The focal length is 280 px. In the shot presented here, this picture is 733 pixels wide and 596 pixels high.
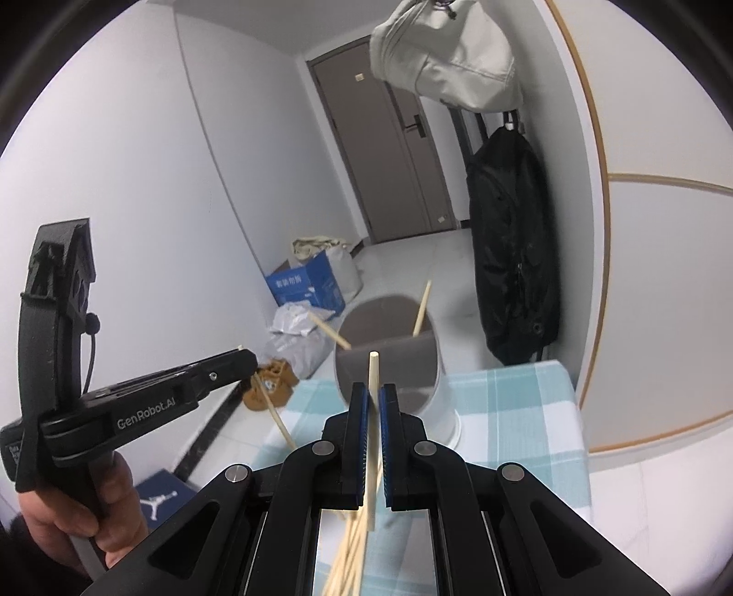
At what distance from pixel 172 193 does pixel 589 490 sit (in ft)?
4.981

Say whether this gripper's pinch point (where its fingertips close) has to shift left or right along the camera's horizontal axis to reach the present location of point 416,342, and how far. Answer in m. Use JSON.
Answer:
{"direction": "right", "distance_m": 0.039}

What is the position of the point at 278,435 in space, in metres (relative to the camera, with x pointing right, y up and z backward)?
(-0.154, -0.186, -0.404)

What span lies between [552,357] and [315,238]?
144.9cm

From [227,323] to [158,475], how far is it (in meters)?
0.766

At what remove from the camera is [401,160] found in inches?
86.08

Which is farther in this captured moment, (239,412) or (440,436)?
(239,412)

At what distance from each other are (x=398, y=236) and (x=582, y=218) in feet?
8.053

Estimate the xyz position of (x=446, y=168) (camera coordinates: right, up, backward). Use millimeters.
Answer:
(607, 1270, -2116)

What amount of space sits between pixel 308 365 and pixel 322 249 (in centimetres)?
65.5

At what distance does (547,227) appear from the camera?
395 millimetres

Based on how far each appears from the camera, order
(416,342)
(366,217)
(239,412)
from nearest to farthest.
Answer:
1. (416,342)
2. (239,412)
3. (366,217)

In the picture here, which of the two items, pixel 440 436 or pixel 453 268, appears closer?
pixel 440 436

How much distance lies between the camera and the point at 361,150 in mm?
2219

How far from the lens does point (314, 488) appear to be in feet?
0.202

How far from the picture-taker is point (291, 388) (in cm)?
117.5

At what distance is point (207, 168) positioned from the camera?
108.5 centimetres

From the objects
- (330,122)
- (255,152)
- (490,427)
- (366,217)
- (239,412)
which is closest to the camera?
(490,427)

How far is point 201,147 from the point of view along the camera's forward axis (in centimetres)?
103.4

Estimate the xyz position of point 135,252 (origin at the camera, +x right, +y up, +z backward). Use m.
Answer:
(-0.927, 0.253, -0.779)

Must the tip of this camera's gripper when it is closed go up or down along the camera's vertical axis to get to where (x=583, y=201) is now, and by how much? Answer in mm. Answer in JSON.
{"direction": "up", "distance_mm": 174}

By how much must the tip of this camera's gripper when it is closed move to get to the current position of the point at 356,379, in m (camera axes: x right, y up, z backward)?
(-0.022, -0.030, -0.173)

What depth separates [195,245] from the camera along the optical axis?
105.3 cm

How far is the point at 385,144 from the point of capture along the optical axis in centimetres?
213.3

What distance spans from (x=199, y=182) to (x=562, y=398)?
1524mm

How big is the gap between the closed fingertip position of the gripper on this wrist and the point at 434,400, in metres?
0.135

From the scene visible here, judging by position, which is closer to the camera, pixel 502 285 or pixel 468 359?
pixel 502 285
